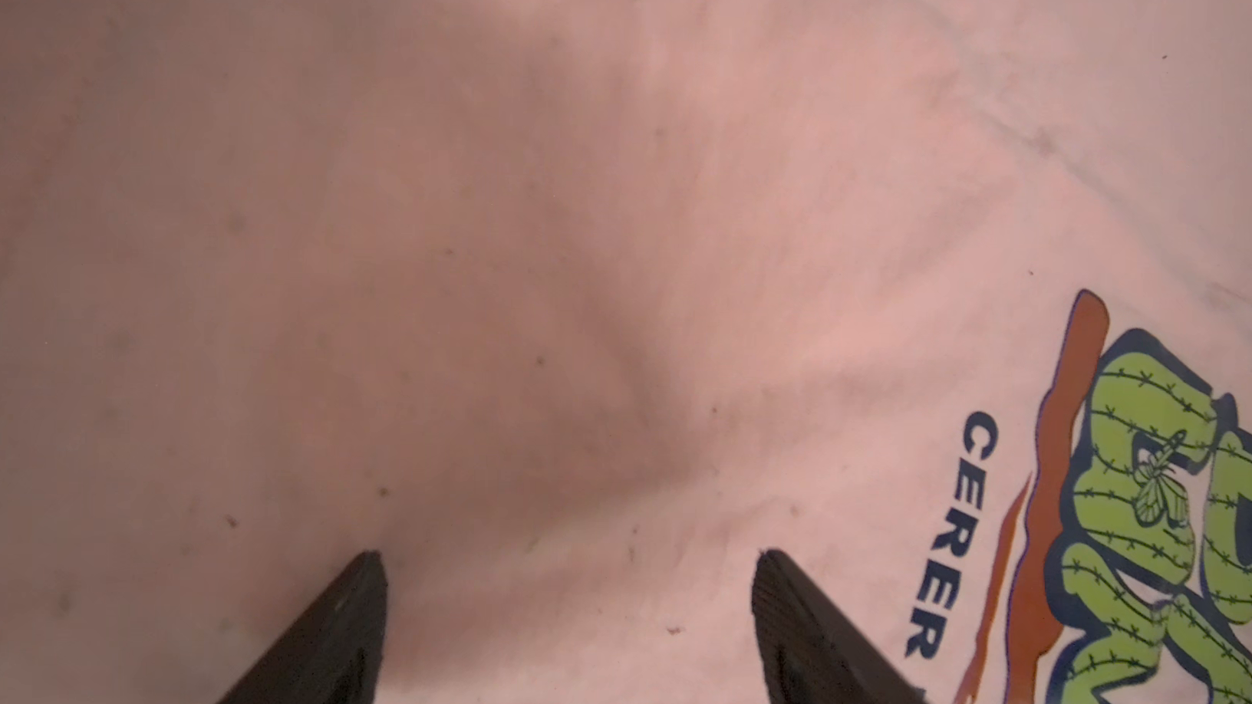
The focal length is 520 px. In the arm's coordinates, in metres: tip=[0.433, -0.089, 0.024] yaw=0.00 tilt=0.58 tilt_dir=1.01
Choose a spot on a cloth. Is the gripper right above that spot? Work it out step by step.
Cloth: at (565, 216)
Spot straight below the gripper: (547, 560)
Gap right in the image ≈ 0.003 m
Gap up in the image ≈ 0.065 m
Image right, in the arm's axes = (cos(yaw), sin(yaw)) = (cos(0.00), sin(0.00)) = (1.000, 0.000)
Image up, in the arm's axes = (-sin(yaw), cos(yaw)) = (0.000, 1.000)
Move = gap right * image right + gap up * image up = 0.003 * (1.000, 0.000) + 0.065 * (0.000, 1.000) = (0.003, 0.065) m
Goal = tip + move = (0.433, -0.089) + (0.003, 0.065) = (0.436, -0.024) m
Length of the move = sqrt(0.003^2 + 0.065^2) = 0.065 m
Lined up (within 0.02 m)? 0.065 >= 0.02, so no
